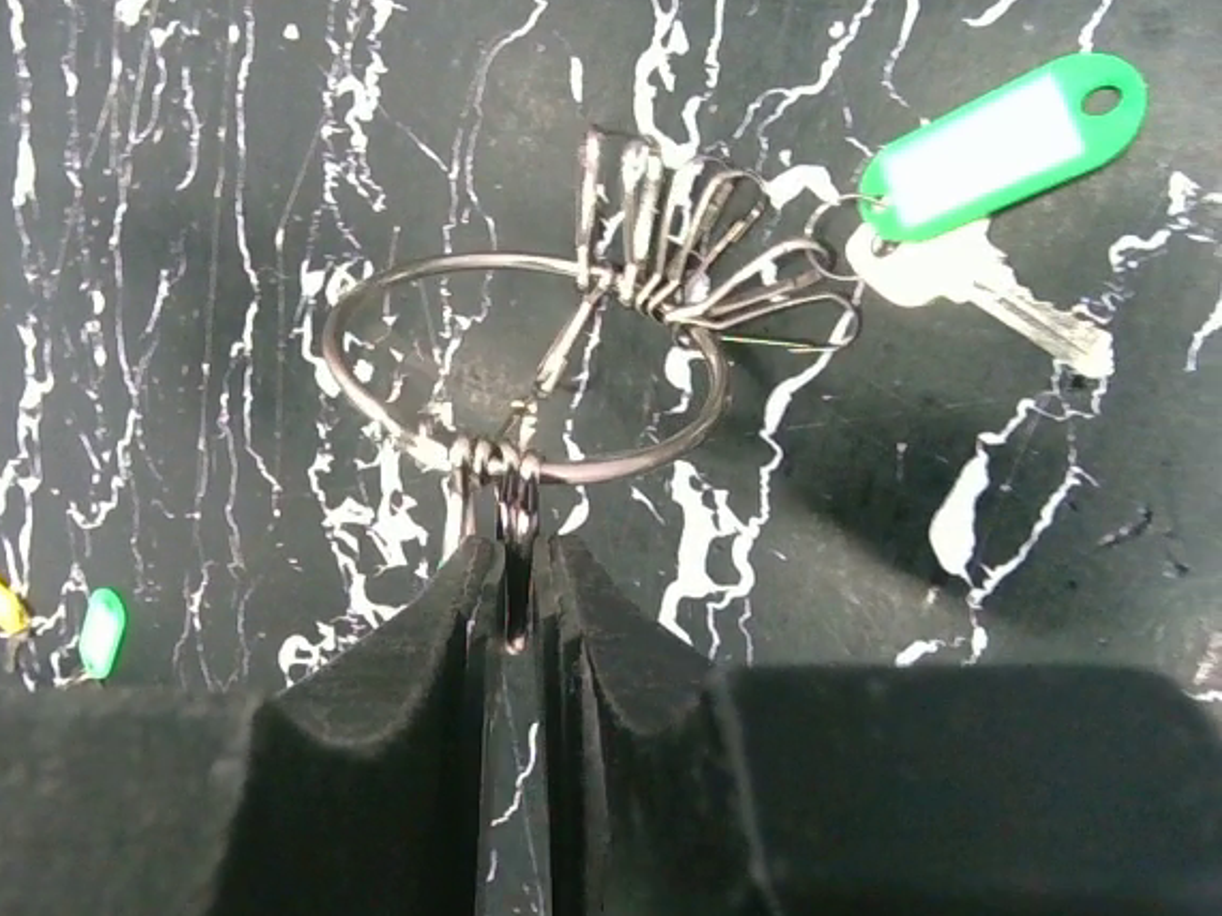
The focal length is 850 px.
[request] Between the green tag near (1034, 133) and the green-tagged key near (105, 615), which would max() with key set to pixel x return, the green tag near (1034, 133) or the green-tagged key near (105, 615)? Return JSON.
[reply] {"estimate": "the green tag"}
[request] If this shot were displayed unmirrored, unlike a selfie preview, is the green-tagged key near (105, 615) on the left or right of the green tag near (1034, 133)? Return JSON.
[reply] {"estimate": "left"}
